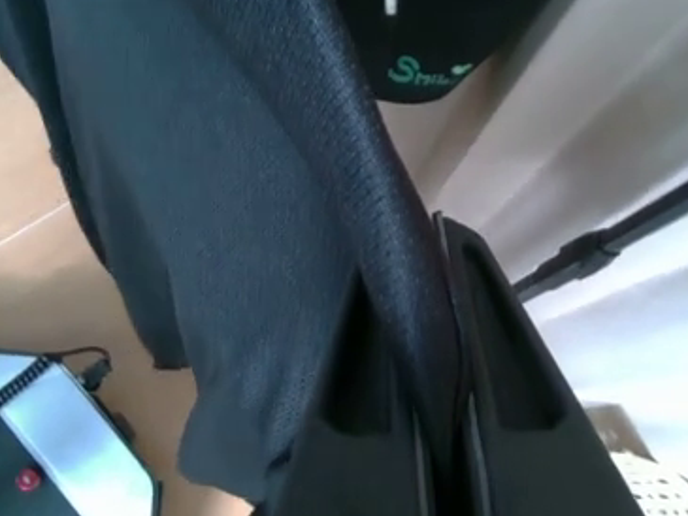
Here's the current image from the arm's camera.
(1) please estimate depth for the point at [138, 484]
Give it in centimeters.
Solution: 85.6
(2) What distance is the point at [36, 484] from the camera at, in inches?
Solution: 32.4
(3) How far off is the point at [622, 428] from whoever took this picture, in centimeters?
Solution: 108.4
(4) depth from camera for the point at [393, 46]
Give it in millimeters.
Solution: 613
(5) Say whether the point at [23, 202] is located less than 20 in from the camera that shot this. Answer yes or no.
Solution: No.
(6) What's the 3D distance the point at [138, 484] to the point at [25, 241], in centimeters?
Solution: 51.1
